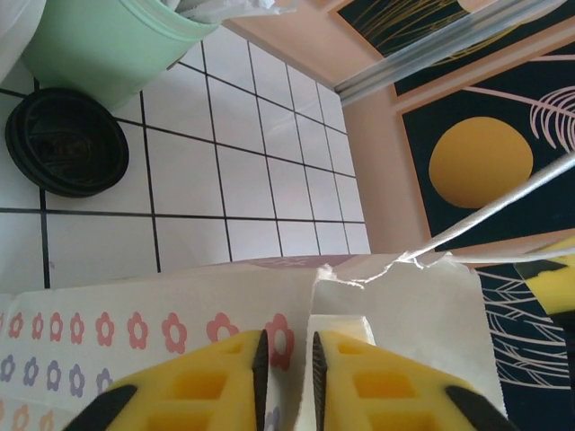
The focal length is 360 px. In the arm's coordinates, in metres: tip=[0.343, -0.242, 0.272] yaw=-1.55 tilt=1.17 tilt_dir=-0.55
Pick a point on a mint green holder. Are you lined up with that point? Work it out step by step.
Mint green holder: at (102, 48)
Going straight down, the gripper lands at: (285, 347)
Offset right in the picture ≈ -0.018 m
Offset up in the picture ≈ 0.215 m
Picture right, in the arm's axes = (cos(yaw), sin(yaw)) = (cos(-1.55), sin(-1.55)) = (0.021, -1.000)
Picture up, in the arm's axes = (-sin(yaw), cos(yaw)) = (1.000, 0.021)
Move = offset right × picture right + offset up × picture up = -0.018 × (0.021, -1.000) + 0.215 × (1.000, 0.021) = (0.215, 0.023) m
Goal = tip + move = (0.343, -0.242) + (0.215, 0.023) = (0.558, -0.219) m
Distance to move = √(0.215² + 0.023²) = 0.216 m
Lined up (within 0.02 m)? 0.216 ≥ 0.02, so no
